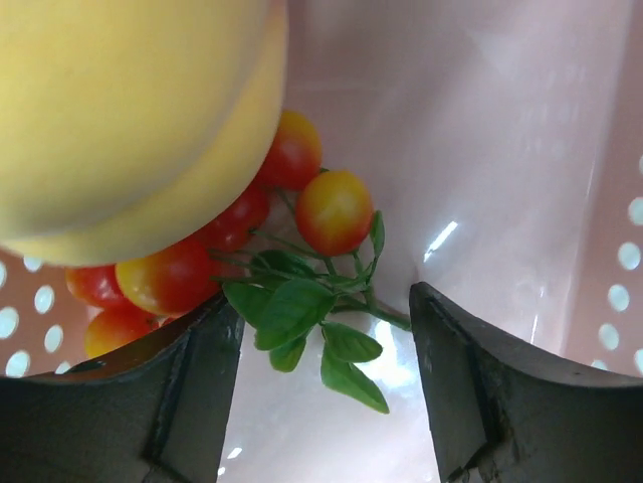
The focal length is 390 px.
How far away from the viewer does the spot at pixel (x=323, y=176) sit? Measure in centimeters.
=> About 11.6 centimeters.
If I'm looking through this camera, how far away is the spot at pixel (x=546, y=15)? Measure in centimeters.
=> I'd estimate 12.3 centimeters.
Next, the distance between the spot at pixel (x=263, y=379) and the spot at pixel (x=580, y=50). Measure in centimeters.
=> It's about 16.5 centimeters.
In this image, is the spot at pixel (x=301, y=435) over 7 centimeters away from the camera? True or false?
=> True.
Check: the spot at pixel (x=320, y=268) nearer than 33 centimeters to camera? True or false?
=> True.
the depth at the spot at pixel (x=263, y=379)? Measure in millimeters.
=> It's roughly 161 millimeters from the lens.
